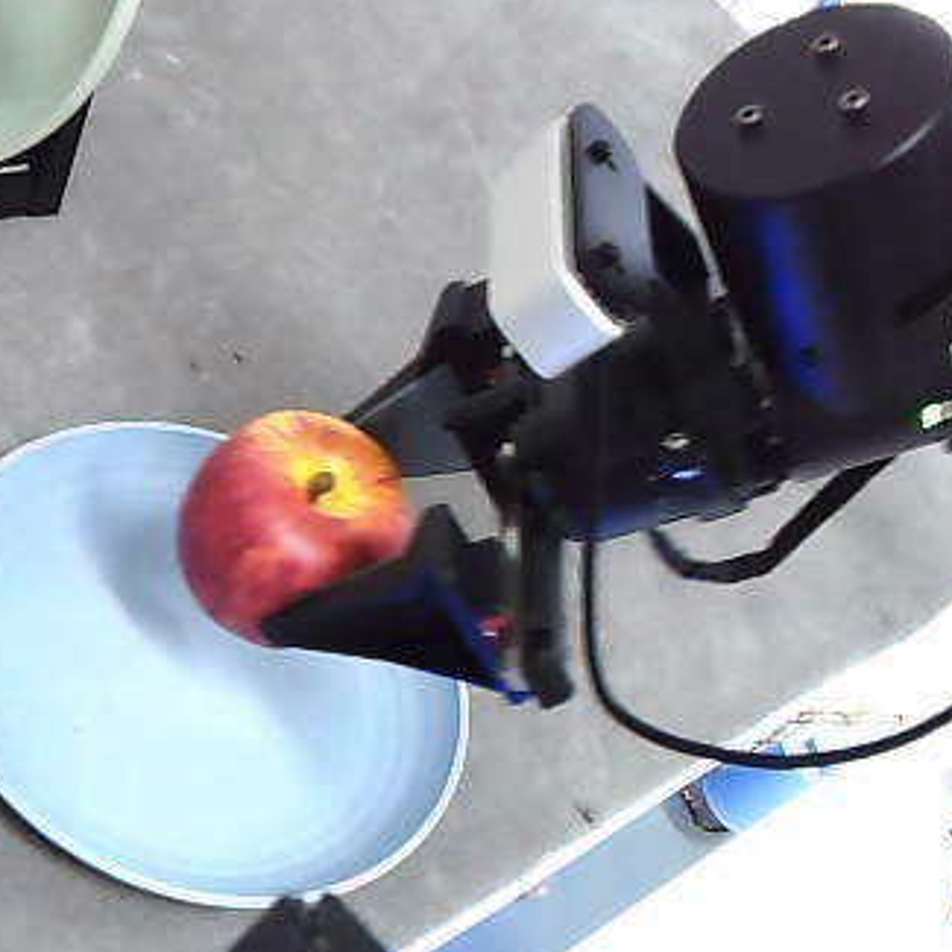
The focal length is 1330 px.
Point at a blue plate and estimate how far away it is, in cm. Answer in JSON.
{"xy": [209, 768], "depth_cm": 45.3}
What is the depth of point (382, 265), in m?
0.651
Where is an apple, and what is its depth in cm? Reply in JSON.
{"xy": [294, 505], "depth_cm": 39.5}
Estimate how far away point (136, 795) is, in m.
0.436
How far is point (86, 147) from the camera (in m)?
0.609
